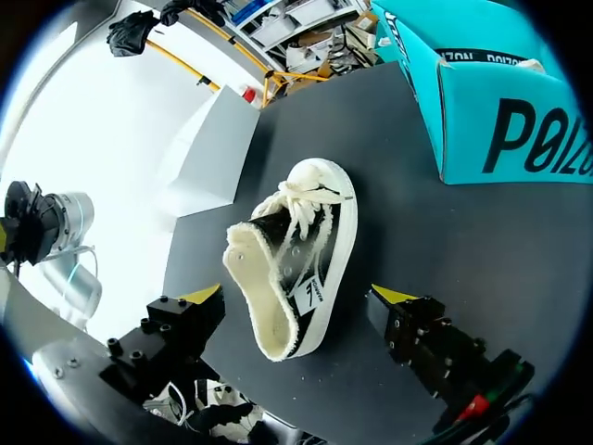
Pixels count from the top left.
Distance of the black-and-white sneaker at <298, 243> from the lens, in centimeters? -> 17.5 cm.
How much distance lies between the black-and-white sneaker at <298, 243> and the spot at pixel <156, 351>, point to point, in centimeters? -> 14.4 cm.
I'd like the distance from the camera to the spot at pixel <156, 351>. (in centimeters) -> 4.2 cm.
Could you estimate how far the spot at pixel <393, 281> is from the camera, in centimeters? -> 18.5 cm.
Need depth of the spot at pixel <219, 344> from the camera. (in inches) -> 12.2 in.
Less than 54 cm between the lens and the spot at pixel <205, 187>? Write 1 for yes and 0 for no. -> 1
